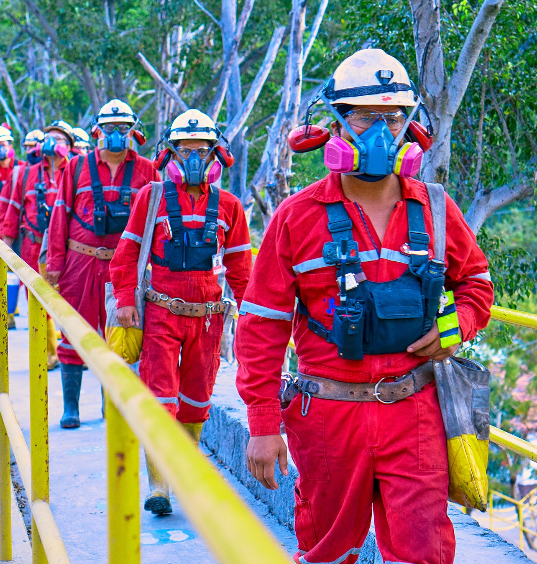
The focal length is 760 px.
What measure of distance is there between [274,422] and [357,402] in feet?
1.00

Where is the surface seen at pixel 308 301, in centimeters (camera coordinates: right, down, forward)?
(15, 7, 279)

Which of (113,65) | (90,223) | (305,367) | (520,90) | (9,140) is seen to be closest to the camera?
(305,367)

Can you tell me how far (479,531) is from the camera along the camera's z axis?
3630mm

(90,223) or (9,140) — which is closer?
(90,223)

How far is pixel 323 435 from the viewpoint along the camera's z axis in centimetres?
266

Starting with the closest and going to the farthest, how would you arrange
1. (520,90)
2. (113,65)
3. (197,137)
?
(197,137) < (520,90) < (113,65)

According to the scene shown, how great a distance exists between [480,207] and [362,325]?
8211mm

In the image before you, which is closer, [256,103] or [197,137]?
[197,137]

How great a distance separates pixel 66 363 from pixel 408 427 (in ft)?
13.5

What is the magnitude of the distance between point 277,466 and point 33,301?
2299 mm

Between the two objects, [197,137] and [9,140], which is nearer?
[197,137]

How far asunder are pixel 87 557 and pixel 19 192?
5.56 m

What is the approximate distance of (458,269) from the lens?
286 centimetres

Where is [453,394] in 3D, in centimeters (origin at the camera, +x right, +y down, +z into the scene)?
(65, 39, 268)

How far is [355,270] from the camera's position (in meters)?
2.64

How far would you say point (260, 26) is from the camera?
1556 cm

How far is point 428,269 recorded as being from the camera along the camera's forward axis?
8.73ft

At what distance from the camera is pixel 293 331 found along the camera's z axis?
9.49ft

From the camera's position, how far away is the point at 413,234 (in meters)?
2.67

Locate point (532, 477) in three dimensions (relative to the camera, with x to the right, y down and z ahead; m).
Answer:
(8.18, 6.05, 23.57)

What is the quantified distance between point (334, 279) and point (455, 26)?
6.99 m

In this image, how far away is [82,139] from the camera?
32.8 feet
